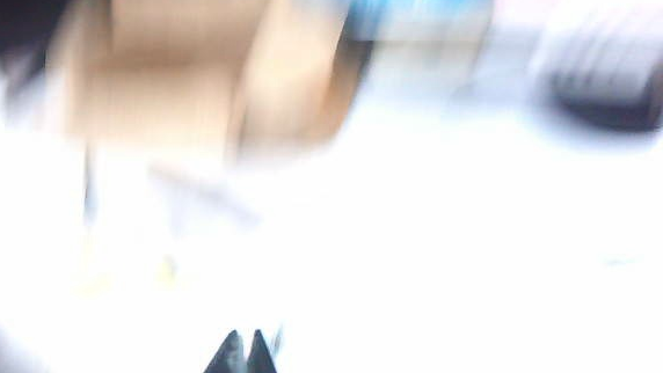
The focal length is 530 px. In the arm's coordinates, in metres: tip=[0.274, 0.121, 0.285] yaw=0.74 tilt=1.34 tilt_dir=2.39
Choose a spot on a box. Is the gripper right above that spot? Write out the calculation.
Box: pixel (188, 75)
Where the gripper would land: below the image
Error right in the image ≈ -0.116 m
Error up in the image ≈ 0.250 m
Image right, in the arm's axes = (cos(yaw), sin(yaw)) = (cos(0.74), sin(0.74)) = (0.738, 0.674)
Image up, in the arm's axes = (-sin(yaw), cos(yaw)) = (-0.674, 0.738)
Move = error right * image right + error up * image up = -0.116 * (0.738, 0.674) + 0.250 * (-0.674, 0.738) = (-0.254, 0.106) m
Goal = tip + move = (0.274, 0.121) + (-0.254, 0.106) = (0.020, 0.227) m
Distance to move = sqrt((-0.254)^2 + 0.106^2) = 0.275 m
Lined up (within 0.02 m)? 0.275 >= 0.02, so no
